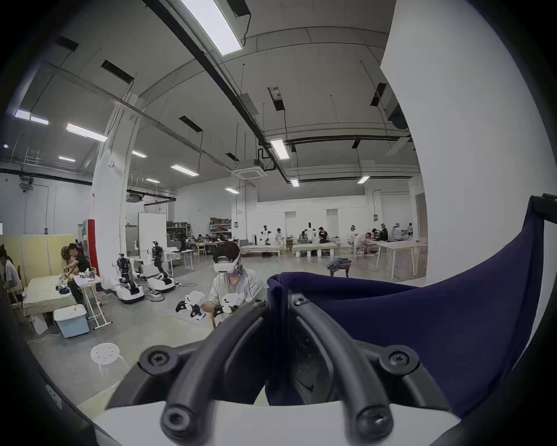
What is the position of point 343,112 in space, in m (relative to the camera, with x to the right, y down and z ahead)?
(2.323, -3.982, 4.748)

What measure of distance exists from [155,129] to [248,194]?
6.277 m

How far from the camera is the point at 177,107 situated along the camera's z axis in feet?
12.516

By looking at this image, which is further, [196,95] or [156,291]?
[196,95]

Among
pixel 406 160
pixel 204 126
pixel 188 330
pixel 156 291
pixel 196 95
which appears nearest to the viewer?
pixel 188 330

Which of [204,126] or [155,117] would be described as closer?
[155,117]

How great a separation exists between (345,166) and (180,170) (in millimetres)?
8772

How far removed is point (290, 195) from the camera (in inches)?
366.00

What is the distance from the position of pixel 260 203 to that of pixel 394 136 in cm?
760.4

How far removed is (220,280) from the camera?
4.222 ft

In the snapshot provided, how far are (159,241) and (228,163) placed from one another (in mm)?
6383

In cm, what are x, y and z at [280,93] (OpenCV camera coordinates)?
(4.3, -394.3, 399.9)

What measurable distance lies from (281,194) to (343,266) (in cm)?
719.3

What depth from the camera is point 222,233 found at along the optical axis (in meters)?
9.730

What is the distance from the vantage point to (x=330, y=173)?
30.628 feet

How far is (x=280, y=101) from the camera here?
173.41 inches

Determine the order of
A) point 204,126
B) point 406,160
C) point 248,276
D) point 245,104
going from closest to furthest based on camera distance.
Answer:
point 248,276 < point 245,104 < point 204,126 < point 406,160

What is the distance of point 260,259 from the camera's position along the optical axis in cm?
734.4

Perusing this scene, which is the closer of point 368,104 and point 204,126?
point 368,104

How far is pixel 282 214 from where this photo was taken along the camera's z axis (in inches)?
365.49

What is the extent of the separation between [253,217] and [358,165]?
7168 mm

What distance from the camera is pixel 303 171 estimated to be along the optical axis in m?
9.654

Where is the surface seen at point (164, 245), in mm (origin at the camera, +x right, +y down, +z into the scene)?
(-3736, 725, 4526)
